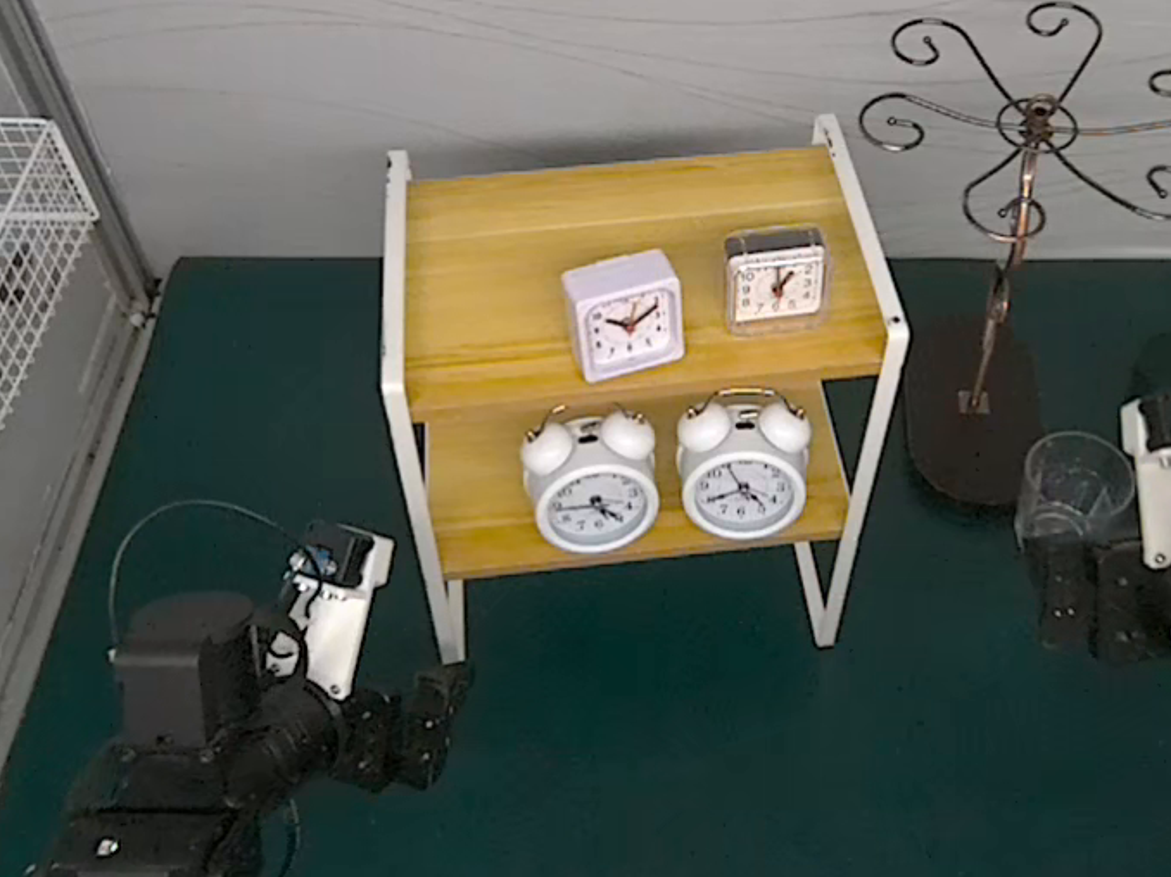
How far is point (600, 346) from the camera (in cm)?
70.6
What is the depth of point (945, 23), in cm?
93.8
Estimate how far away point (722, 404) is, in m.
0.80
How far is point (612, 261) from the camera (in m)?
0.69
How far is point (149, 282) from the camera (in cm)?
124.7
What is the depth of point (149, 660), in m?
0.58
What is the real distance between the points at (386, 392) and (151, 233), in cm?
65.9
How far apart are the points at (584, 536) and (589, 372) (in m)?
0.16
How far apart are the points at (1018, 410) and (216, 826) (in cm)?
75.6
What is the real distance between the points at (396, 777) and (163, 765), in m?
0.15
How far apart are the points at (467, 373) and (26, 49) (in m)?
0.58
